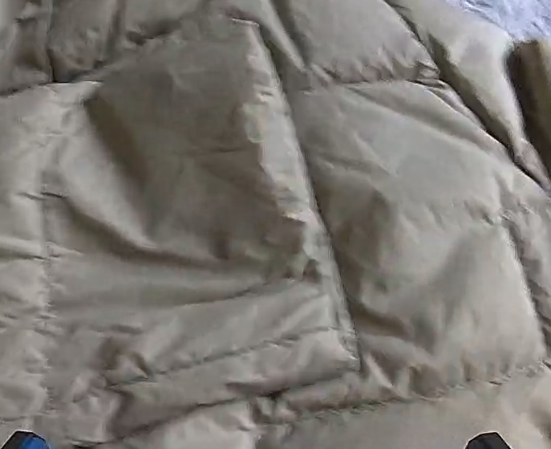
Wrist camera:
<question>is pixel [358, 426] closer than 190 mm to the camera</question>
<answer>yes</answer>
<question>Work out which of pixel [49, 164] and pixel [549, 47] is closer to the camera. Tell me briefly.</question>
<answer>It looks like pixel [49, 164] is nearer.</answer>
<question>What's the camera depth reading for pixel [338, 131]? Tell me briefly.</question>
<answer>Estimated at 186 mm.</answer>
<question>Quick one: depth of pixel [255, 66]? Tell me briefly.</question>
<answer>Maybe 182 mm.</answer>
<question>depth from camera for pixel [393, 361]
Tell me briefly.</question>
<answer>I'd say 147 mm.</answer>
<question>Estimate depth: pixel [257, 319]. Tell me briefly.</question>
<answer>148 mm or so.</answer>
